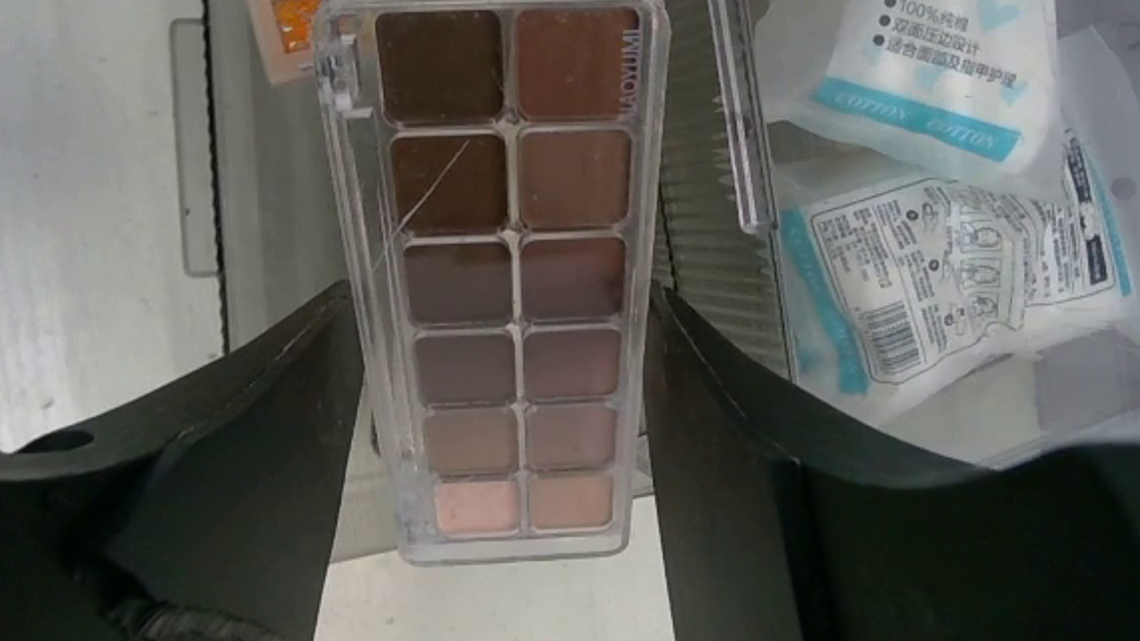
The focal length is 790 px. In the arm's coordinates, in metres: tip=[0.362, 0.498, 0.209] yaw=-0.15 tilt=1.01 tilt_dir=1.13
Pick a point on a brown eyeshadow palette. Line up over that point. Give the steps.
Brown eyeshadow palette: at (502, 264)
Going straight down, the gripper lands at: (504, 300)
Offset right in the picture ≈ -0.008 m
Offset up in the picture ≈ 0.007 m
Picture right, in the arm's axes = (cos(yaw), sin(yaw)) = (cos(-0.15), sin(-0.15)) = (0.989, -0.149)
Picture up, in the arm's axes = (-sin(yaw), cos(yaw)) = (0.149, 0.989)
Move = offset right × picture right + offset up × picture up = -0.008 × (0.989, -0.149) + 0.007 × (0.149, 0.989) = (-0.007, 0.008) m
Goal = tip + move = (0.362, 0.498) + (-0.007, 0.008) = (0.355, 0.506) m
Distance to move = √((-0.007)² + 0.008²) = 0.011 m
Lined up to begin with (within 0.02 m)? 0.011 < 0.02, so yes
